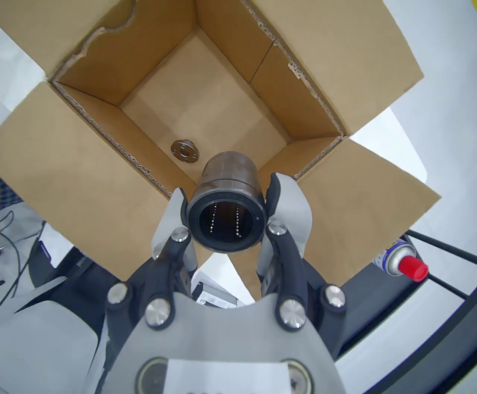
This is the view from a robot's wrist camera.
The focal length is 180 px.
Give your best guess for how wide the flat round flange located at (x=184, y=150) is. -> 54 mm.
Camera-to-flat round flange located at (x=184, y=150) range? -> 339 mm.
how far is it the smooth metal linear bearing located at (x=226, y=172) to the flat round flange located at (x=184, y=150) -> 252 mm.
